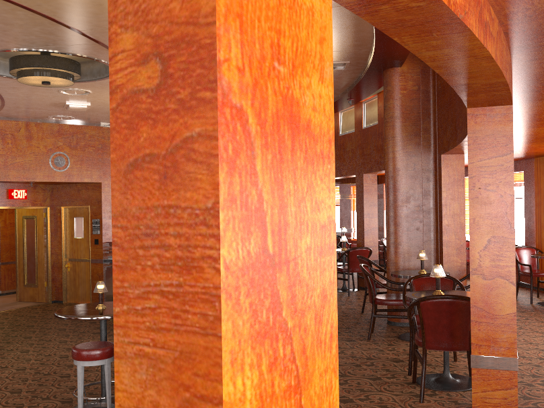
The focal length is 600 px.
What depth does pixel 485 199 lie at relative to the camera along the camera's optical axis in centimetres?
361

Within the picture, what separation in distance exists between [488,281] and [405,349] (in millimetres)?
2648

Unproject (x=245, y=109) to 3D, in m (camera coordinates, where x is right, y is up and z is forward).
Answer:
(-0.04, 0.15, 0.97)

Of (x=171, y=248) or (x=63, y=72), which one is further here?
(x=63, y=72)

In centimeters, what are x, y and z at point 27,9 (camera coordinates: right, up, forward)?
(-209, 166, 520)

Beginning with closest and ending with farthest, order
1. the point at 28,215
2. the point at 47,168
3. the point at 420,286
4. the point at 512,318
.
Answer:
the point at 512,318
the point at 420,286
the point at 47,168
the point at 28,215

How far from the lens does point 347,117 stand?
11.2 m

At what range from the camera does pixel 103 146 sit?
12.0 meters

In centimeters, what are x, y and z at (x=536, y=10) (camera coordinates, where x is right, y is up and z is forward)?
(109, 80, 243)

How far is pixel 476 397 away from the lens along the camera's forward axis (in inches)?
143

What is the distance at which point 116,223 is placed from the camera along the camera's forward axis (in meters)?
1.07

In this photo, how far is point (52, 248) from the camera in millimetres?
12528

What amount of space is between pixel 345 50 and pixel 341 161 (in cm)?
483

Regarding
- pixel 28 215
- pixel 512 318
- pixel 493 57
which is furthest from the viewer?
pixel 28 215

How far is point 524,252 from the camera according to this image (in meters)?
9.19

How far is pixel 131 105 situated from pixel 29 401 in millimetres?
5754

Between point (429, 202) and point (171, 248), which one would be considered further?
point (429, 202)

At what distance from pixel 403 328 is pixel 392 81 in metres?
3.00

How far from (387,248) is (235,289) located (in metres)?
6.60

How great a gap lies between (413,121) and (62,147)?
714 cm

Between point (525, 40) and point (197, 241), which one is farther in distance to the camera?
point (525, 40)

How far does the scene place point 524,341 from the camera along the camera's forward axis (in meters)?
6.23

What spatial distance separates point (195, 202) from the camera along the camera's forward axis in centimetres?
95
